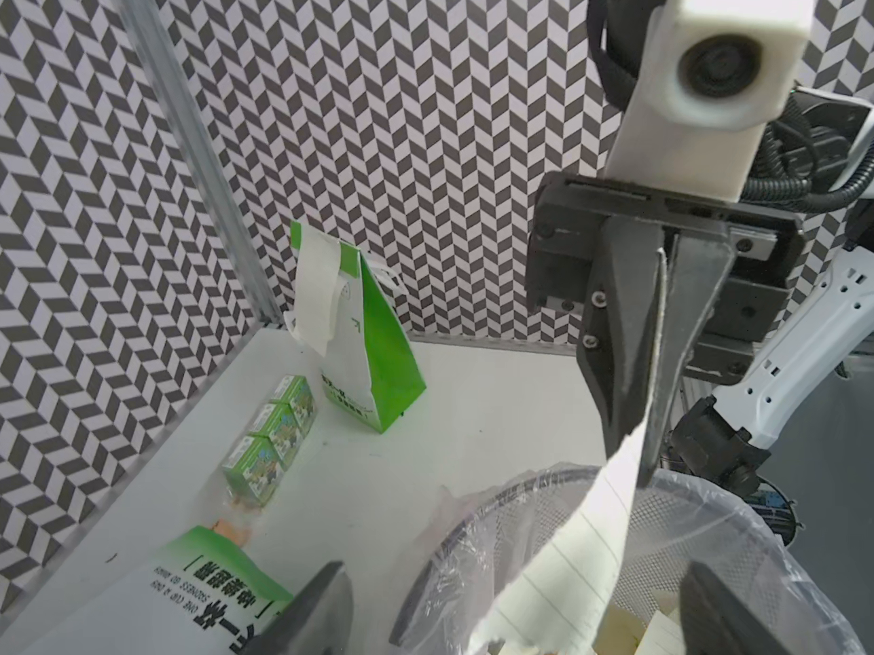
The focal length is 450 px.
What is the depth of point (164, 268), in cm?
64.4
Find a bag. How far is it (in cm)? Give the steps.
Location: (345, 322)
Edges: (323, 233), (377, 430)
Size in pixels = √((377 − 323)² + (430 − 233)²) = 204 px
Physical size ≈ 26.6 cm
Distance = focal length × physical size / size in pixels = 450 × 26.6 / 204 = 58.7 cm
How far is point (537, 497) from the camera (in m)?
0.294
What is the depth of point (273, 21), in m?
0.575
